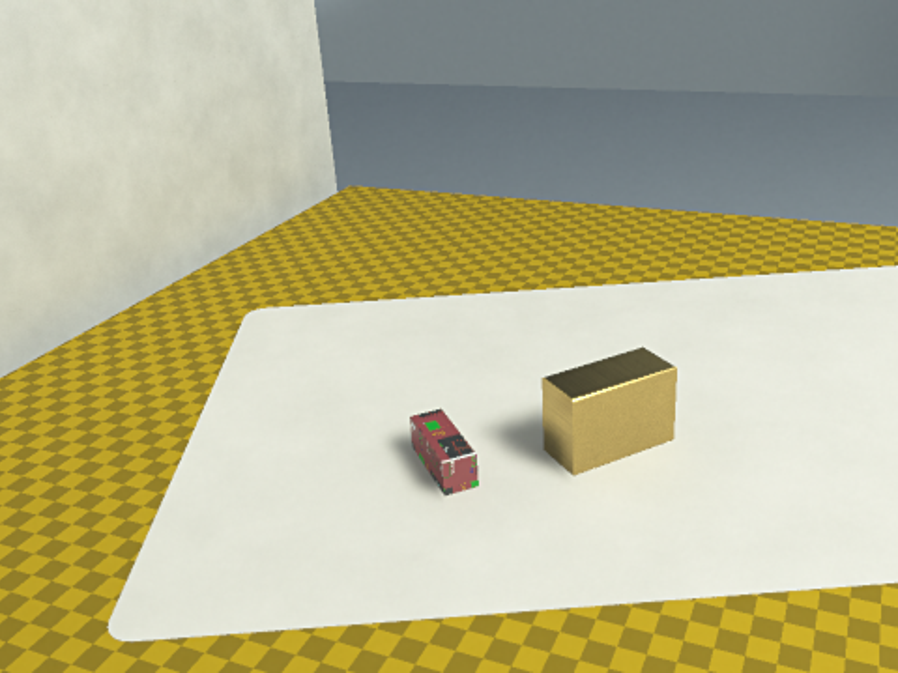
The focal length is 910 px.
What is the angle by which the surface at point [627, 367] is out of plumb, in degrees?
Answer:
Approximately 90°
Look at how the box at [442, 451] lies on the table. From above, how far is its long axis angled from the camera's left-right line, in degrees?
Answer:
Approximately 69°
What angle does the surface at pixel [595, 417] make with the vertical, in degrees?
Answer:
Approximately 0°
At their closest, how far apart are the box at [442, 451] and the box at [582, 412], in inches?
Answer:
Approximately 2.1 in
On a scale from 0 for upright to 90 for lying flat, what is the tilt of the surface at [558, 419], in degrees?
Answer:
Approximately 0°
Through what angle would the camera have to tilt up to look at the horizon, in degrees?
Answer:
Approximately 25°
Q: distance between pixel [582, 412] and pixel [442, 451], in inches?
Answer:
Approximately 3.4 in
